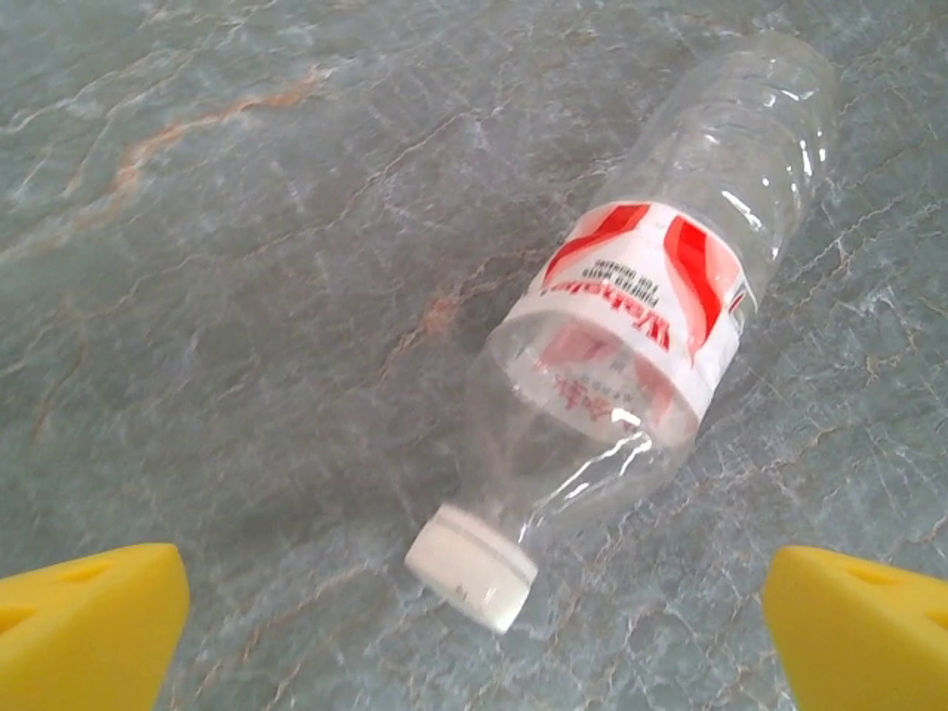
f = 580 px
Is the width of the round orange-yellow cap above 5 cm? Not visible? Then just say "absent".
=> absent
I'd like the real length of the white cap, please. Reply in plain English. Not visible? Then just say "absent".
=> The longest visible dimension of the white cap is 3.0 cm.
